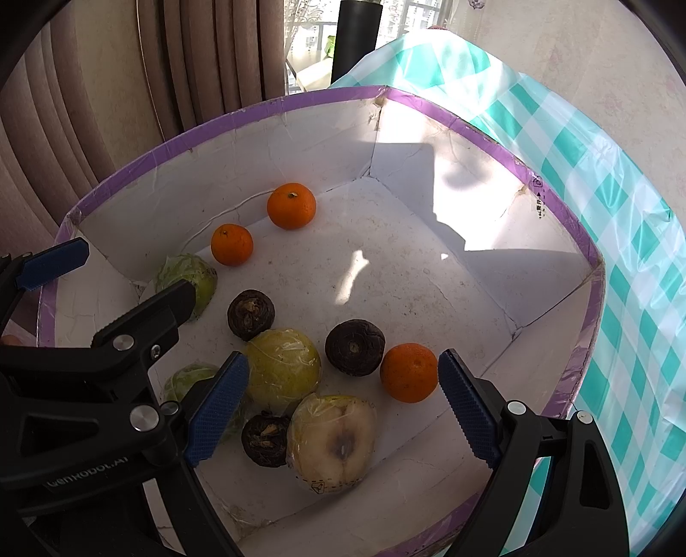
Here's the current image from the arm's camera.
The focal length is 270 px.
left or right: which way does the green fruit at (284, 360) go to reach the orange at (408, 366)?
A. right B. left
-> A
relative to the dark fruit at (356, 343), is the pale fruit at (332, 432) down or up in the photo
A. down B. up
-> A
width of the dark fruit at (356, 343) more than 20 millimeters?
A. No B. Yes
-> B
